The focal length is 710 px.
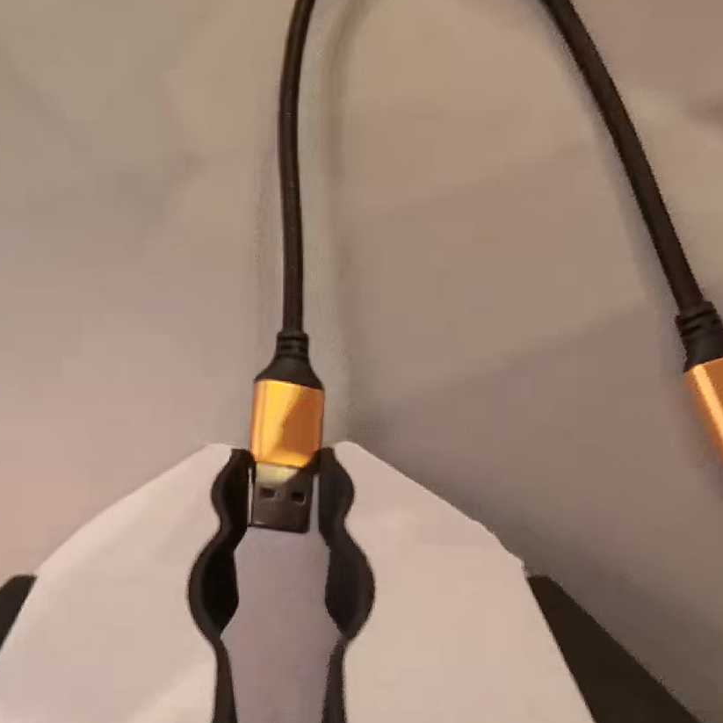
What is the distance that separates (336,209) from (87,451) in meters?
0.09

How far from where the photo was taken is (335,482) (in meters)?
0.12

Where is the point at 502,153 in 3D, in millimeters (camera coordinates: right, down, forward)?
(31, -45, 181)

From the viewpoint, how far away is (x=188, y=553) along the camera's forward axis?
9.2 cm

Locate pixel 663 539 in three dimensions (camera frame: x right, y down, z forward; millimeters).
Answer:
(61, 38, 147)

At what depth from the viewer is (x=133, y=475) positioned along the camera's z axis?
0.17 metres

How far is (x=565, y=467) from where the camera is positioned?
0.510 feet

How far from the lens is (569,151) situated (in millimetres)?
178

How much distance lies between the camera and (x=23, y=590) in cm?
8.3

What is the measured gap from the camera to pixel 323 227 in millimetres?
184

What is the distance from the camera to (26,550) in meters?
0.17

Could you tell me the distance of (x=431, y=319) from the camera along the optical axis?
17.1 centimetres

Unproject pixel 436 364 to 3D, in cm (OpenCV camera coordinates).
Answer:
(1.6, 0.2, 16.8)
